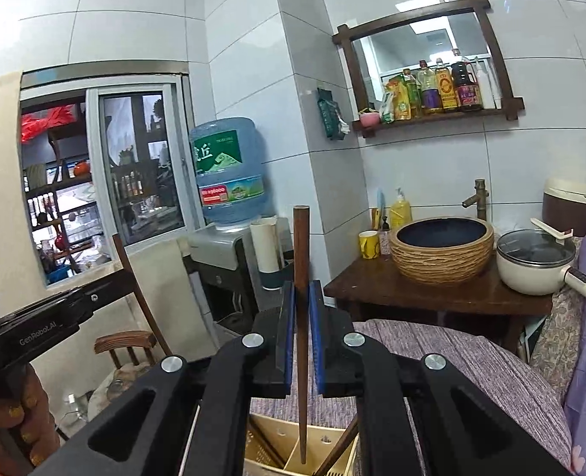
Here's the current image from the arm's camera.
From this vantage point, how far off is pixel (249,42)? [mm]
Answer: ~863mm
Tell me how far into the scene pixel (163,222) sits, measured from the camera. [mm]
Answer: ~1034mm
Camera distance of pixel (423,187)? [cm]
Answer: ~102.1cm
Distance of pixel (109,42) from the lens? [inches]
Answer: ~25.9in
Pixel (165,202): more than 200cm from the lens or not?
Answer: no
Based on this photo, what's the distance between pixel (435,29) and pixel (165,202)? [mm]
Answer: ~1398mm
